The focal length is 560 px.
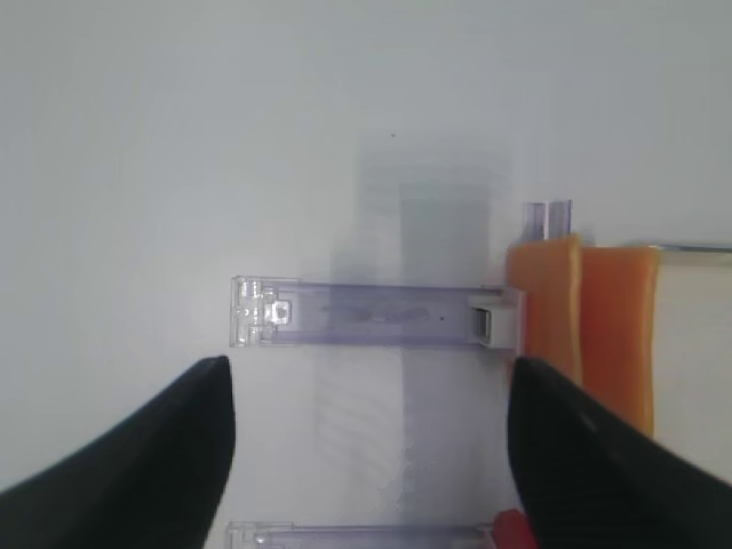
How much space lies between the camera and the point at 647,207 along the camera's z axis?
0.33 metres

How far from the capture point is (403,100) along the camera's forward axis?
32.2 centimetres

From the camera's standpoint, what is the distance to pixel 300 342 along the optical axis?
0.32 m

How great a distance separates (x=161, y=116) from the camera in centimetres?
31.5

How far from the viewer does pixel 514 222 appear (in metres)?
0.33

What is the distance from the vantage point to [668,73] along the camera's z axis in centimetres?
32.7

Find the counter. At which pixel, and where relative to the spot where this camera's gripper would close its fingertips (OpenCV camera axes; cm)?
[172, 172], offset (-11.0, -7.1, 19.4)

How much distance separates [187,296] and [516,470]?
0.24 metres

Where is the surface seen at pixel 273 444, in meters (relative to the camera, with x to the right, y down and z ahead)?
(-0.053, 0.110, 0.318)

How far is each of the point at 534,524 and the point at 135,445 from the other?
0.238ft

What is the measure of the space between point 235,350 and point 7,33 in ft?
0.71

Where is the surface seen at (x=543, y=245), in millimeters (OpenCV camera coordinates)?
(82, -2, 259)

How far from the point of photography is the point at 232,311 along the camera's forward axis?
1.040ft

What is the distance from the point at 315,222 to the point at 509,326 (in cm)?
12.1

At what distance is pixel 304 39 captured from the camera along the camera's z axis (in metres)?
0.32
